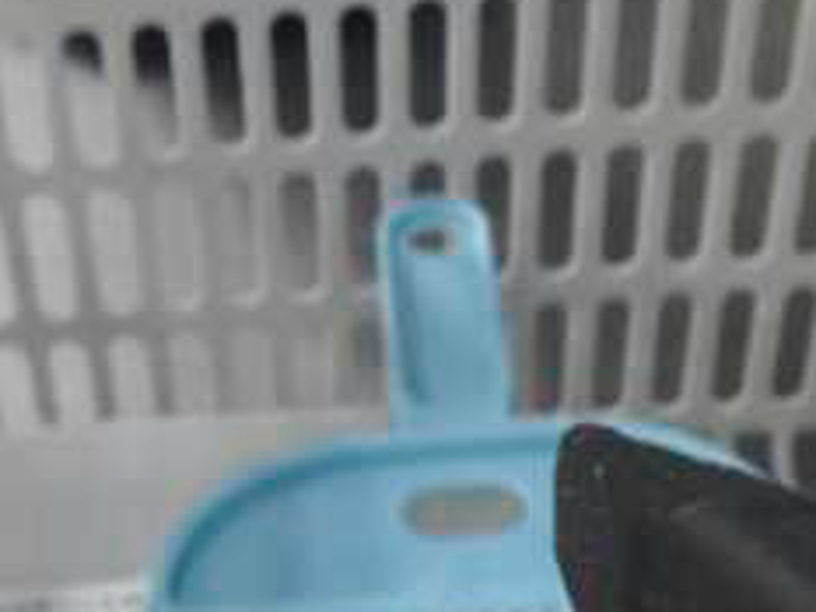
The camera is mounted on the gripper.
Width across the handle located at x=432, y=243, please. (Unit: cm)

2.3 centimeters

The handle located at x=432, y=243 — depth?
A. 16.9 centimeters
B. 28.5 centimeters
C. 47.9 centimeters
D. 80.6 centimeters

C.

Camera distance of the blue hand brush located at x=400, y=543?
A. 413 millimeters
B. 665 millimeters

A.

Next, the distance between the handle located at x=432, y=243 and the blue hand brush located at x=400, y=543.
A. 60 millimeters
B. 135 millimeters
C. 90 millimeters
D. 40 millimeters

C.

